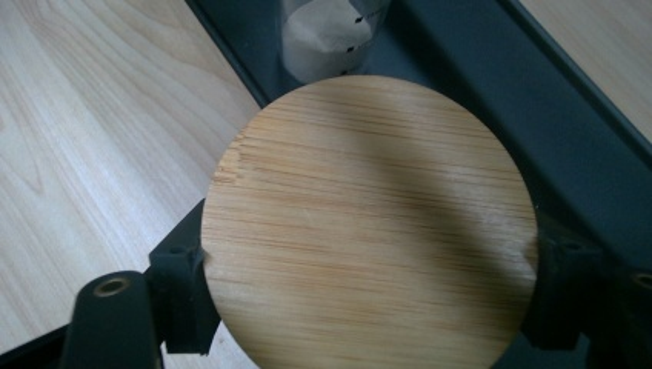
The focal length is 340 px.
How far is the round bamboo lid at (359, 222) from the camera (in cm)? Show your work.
Physical size ≈ 6.1 cm
Opposite edges: (203, 222), (535, 222)
Apparent size = 535 − 203 = 332 px
Depth = focal length × physical size / apparent size = 340 × 6.1 / 332 = 6.2 cm
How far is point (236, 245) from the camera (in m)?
0.060
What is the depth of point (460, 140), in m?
0.063
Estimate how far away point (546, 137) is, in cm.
22.1
